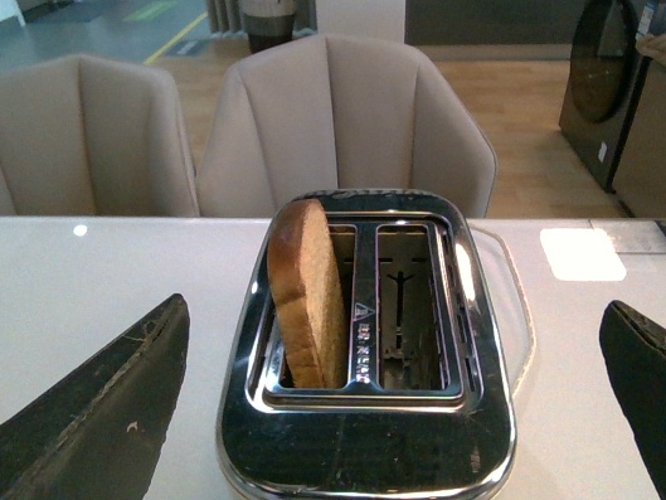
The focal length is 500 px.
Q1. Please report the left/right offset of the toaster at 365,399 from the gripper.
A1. 0.002 metres to the left.

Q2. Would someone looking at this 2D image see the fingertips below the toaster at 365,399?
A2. No.

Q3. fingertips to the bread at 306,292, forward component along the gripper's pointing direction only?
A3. 0.136 metres.

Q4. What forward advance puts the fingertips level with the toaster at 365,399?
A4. 0.092 metres.

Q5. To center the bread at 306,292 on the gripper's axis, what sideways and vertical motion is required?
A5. 0.034 metres to the left / 0.109 metres down.

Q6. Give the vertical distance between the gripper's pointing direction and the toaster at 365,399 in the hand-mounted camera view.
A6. 0.141 metres down.

